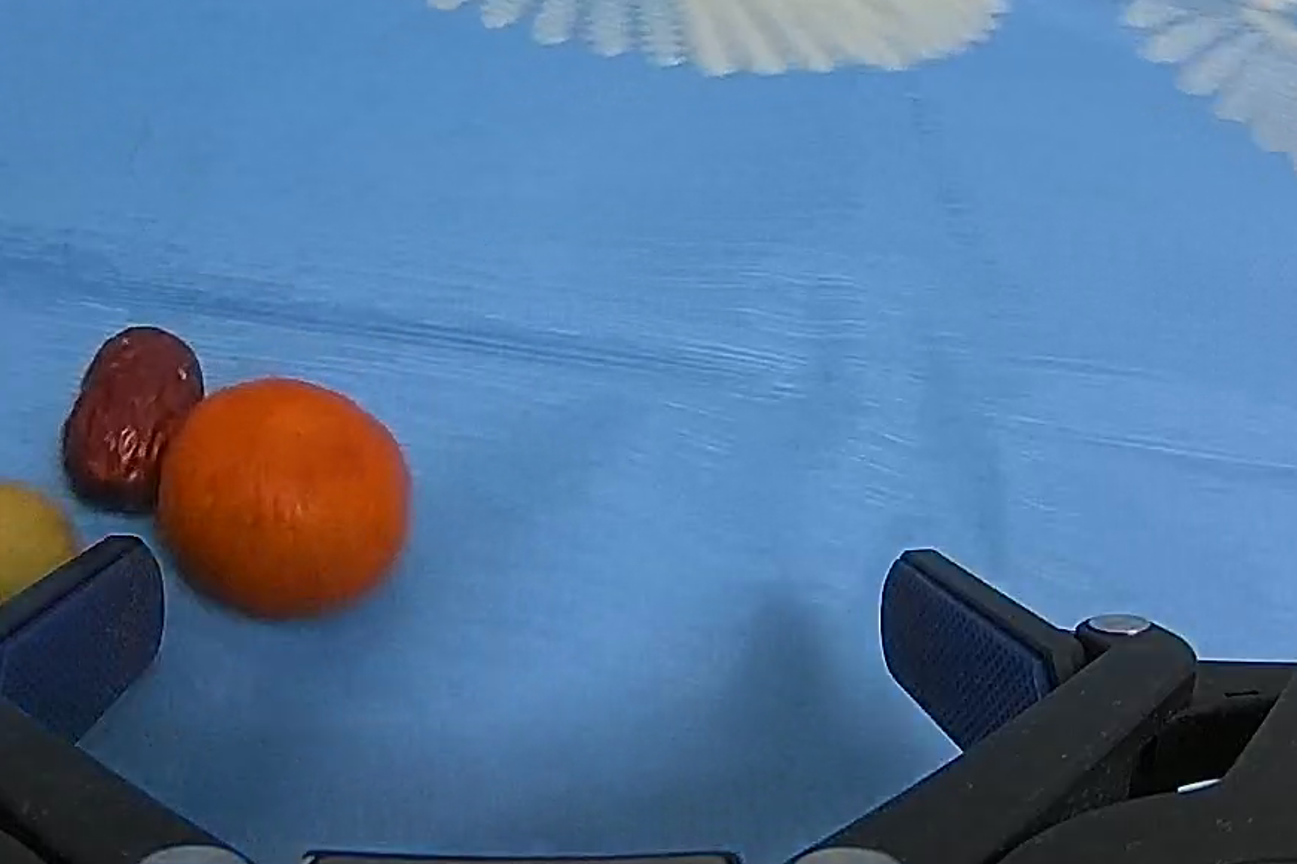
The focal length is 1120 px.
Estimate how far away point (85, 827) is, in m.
0.061
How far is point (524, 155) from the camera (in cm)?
24.9
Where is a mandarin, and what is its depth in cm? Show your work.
Location: (280, 479)
Edge pixels: (162, 483), (408, 516)
Apparent span = sqrt((408 - 162)^2 + (516 - 483)^2) = 248 px
Real span ≈ 3.6 cm
Distance from the camera = focal length * real span / apparent span = 1120 * 3.6 / 248 = 16.3 cm
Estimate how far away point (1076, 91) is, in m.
0.312
